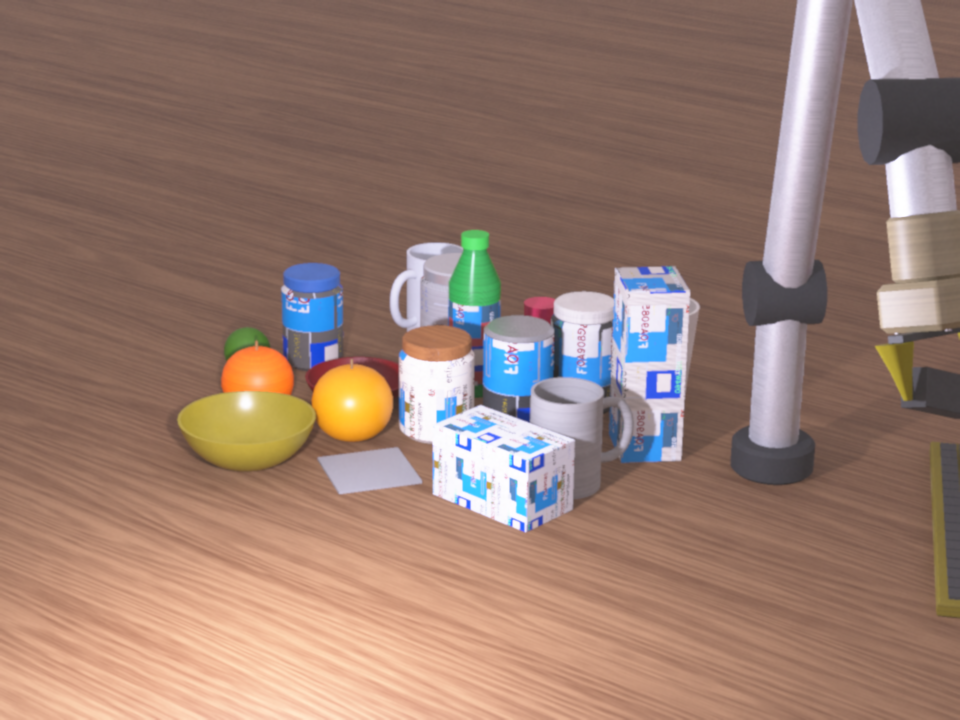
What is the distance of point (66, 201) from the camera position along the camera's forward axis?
288.5cm

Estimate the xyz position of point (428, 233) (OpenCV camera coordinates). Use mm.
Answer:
(-70, -173, 2768)

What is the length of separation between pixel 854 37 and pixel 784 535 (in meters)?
2.202

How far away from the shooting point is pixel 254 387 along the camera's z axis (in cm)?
213.8

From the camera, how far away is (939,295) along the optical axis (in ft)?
4.896

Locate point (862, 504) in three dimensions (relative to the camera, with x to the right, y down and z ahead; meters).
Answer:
(0.376, 0.142, 1.991)

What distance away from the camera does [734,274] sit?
8.612 ft

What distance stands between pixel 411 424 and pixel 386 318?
371 millimetres

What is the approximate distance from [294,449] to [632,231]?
35.16 inches

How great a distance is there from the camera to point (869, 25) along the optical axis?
5.163 feet

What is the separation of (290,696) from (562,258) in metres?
1.140

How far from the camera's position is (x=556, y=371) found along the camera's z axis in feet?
7.136

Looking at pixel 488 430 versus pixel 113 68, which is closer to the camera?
pixel 488 430

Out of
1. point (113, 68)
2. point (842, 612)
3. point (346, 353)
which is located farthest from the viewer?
point (113, 68)

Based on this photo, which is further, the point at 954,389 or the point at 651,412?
the point at 651,412

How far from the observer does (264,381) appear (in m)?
2.139

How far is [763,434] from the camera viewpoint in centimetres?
202.9

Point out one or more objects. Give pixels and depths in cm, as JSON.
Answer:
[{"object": "box", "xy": [649, 361], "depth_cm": 203.6}, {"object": "can", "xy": [515, 362], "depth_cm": 210.4}]
